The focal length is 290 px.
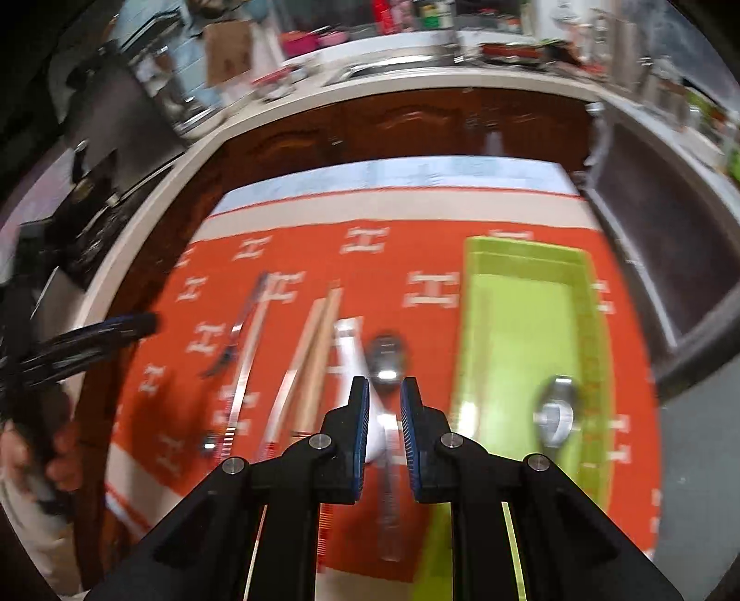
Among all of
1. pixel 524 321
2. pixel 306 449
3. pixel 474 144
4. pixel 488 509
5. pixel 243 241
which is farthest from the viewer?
pixel 474 144

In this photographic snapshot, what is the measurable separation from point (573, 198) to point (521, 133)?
451 mm

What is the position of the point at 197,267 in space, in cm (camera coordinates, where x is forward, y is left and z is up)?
(38.8, 30.2, 8.0)

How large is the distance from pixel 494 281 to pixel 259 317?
258mm

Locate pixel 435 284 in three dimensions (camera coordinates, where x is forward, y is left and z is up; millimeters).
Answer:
(282, -54, 33)

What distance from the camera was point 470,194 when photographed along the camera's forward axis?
0.35 metres

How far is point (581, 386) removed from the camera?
0.19 meters

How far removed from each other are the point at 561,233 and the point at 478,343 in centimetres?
19.3

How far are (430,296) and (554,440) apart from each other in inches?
6.90

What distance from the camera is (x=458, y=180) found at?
0.38 meters

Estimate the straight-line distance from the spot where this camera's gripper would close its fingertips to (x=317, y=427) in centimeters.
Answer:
12.8

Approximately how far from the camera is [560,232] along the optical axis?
0.947ft

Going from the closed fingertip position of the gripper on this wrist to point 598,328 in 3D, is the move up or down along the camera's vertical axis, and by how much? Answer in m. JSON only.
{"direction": "up", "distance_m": 0.027}

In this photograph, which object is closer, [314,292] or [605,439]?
[605,439]

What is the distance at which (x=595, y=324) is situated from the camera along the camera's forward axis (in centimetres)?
18.5

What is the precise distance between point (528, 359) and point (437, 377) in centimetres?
8.2

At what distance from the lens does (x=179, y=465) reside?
22.1cm

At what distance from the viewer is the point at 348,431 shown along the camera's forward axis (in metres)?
0.08

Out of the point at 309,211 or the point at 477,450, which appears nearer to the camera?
the point at 477,450

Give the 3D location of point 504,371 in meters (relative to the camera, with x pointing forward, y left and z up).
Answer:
(0.220, -0.103, -0.045)

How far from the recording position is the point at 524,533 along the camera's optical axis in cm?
4.9

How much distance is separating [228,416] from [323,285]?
0.18 meters

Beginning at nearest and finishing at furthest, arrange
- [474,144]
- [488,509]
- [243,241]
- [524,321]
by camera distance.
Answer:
1. [488,509]
2. [524,321]
3. [243,241]
4. [474,144]

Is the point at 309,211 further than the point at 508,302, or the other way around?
the point at 309,211

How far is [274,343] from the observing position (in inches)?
11.03

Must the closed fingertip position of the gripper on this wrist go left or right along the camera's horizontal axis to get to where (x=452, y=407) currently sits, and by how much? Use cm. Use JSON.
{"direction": "right", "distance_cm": 5.5}

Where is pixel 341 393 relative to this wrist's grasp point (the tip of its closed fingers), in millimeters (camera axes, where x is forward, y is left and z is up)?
(110, 37, -30)
